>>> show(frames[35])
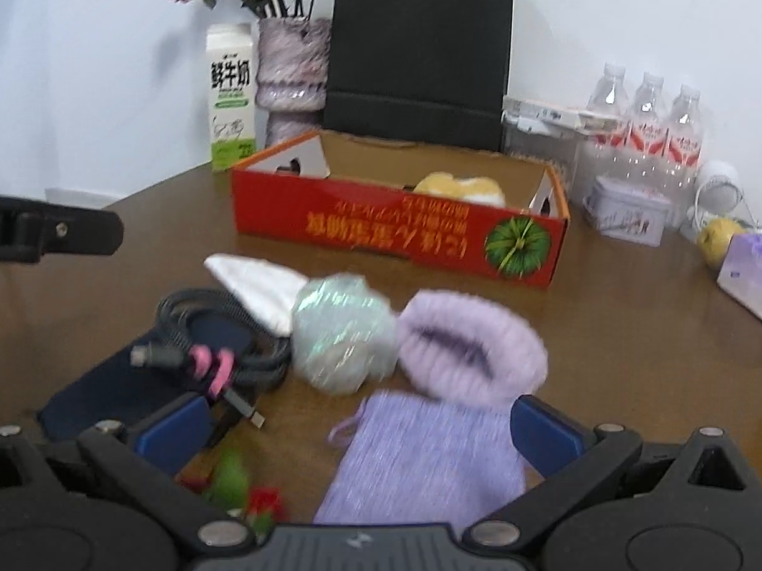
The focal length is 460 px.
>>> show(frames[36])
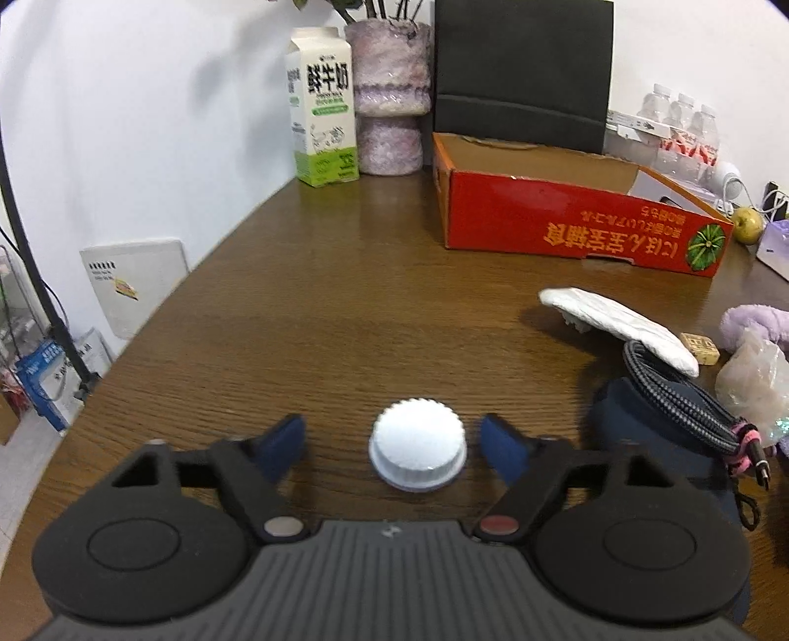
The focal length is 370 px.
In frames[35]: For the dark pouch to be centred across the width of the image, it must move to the right.
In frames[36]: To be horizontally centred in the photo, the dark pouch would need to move left.
